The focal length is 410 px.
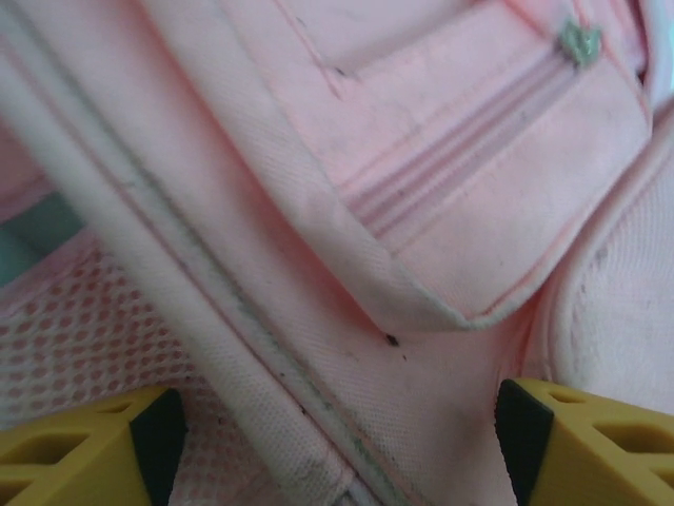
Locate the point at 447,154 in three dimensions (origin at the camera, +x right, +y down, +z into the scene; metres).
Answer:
(0.027, -0.023, 0.098)

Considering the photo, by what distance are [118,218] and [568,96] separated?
0.374 feet

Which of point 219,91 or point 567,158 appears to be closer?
point 219,91

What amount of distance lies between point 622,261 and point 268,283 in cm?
9.1

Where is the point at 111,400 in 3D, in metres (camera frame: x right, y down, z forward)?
(-0.045, 0.030, 0.083)

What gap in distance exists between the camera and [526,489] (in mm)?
82

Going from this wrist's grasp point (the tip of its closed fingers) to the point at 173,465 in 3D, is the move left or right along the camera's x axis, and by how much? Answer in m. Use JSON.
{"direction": "left", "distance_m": 0.036}

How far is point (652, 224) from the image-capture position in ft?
0.36

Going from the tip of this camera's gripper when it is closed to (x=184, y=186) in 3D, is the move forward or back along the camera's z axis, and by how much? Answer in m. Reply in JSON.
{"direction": "back", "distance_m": 0.019}

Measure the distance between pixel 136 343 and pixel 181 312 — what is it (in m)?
0.02

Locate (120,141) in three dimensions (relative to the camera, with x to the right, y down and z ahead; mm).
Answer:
(-37, -19, 71)

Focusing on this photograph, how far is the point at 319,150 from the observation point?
0.09 meters

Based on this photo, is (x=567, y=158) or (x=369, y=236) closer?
(x=369, y=236)

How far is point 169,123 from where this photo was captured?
7.5 centimetres

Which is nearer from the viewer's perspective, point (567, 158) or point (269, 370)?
point (269, 370)

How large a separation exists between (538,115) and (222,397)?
102mm

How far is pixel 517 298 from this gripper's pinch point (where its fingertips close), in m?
0.05

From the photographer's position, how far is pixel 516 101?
106 millimetres

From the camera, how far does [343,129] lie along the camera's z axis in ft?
0.30

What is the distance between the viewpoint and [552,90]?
10.9 centimetres

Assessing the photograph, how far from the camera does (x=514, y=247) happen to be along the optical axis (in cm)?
9.7

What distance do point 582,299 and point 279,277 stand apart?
0.07 m

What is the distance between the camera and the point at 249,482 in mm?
94

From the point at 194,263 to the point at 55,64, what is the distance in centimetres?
4.0

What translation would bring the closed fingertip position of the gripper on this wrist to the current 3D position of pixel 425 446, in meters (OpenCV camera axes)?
(0.021, 0.012, 0.003)
